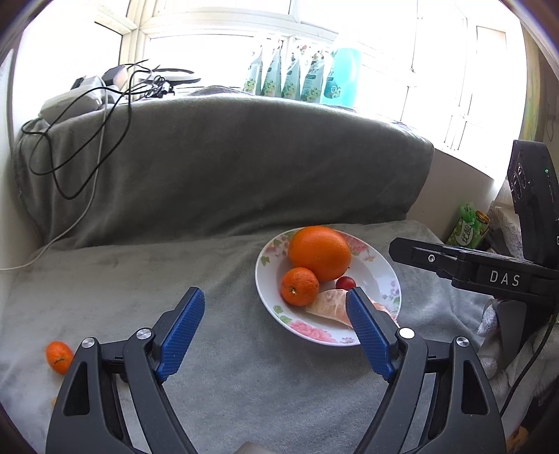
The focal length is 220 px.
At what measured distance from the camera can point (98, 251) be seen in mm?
238

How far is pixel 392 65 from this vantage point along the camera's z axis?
846mm

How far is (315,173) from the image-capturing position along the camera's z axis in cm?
32.6

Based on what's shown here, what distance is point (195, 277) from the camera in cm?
24.4

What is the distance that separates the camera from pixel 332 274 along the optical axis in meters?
0.235

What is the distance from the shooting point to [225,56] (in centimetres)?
72.3

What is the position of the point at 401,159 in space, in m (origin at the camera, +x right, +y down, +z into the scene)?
(0.245, -0.142, 0.350)

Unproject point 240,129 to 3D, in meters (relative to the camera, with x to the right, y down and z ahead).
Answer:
(-0.045, -0.134, 0.254)

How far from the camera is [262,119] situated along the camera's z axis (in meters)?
0.255

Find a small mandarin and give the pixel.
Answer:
(59, 356)

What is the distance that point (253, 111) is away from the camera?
0.803 ft

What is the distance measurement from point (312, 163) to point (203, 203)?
17.5 centimetres

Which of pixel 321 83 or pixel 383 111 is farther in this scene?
pixel 383 111

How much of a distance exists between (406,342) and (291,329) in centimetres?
12.7

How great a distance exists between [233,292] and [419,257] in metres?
0.192

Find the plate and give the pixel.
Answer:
[265, 283]

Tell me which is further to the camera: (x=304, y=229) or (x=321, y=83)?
(x=321, y=83)

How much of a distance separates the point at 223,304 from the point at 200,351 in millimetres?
60

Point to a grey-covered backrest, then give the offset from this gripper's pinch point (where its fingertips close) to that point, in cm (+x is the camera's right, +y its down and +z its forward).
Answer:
(226, 157), offset (-6.5, -13.5, 14.1)

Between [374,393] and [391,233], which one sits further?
[391,233]
